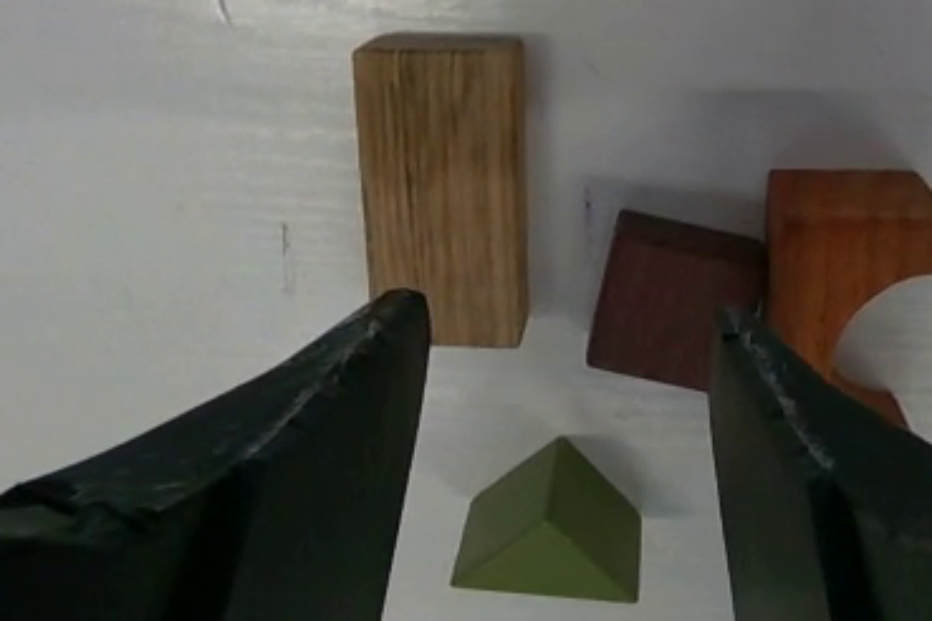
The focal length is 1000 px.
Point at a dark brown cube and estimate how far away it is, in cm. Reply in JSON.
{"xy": [670, 276], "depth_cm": 19.0}
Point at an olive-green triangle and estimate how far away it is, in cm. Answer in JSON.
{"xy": [554, 531], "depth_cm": 19.3}
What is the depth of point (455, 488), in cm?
22.6
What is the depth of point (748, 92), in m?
0.19
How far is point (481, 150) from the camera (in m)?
0.18
